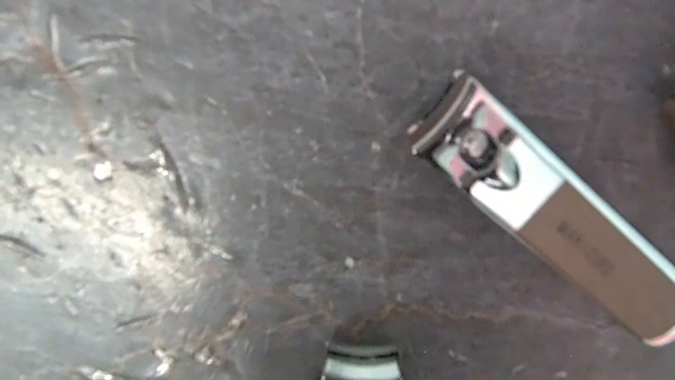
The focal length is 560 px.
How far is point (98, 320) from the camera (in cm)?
9.4
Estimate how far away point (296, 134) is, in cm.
8.7
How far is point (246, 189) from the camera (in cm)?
8.9
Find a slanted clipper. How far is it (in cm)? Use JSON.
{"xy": [473, 137], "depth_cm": 7.7}
